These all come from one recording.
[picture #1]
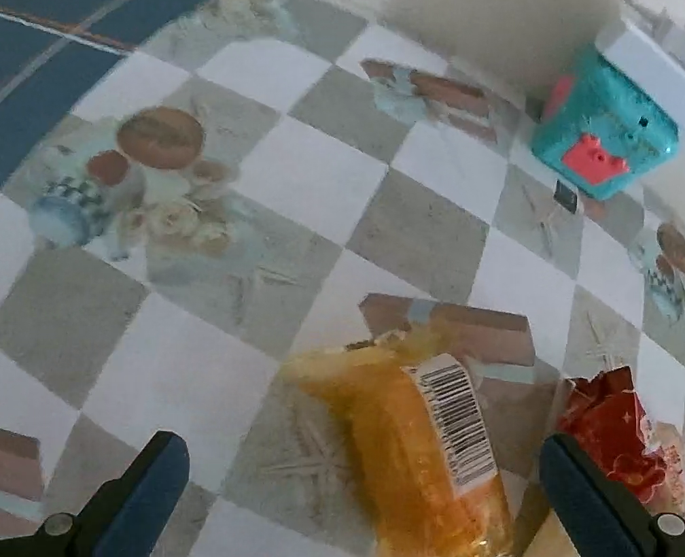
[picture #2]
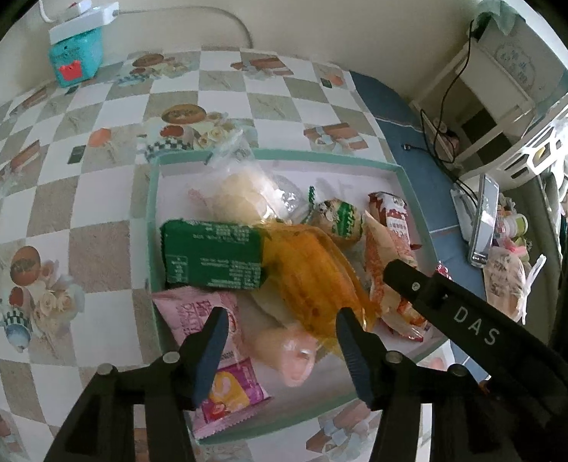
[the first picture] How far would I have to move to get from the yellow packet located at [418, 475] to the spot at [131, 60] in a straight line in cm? 27 cm
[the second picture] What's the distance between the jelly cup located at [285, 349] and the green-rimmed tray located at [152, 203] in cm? 15 cm
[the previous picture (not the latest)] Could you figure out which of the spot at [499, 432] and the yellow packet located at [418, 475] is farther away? the spot at [499, 432]
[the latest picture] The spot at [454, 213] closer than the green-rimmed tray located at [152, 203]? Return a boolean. false
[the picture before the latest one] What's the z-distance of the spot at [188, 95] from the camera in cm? 21 cm
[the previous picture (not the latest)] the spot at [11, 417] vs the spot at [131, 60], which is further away the spot at [131, 60]
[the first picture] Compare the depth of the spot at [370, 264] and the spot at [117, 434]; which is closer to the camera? the spot at [117, 434]
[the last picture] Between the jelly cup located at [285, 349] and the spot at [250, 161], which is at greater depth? the spot at [250, 161]
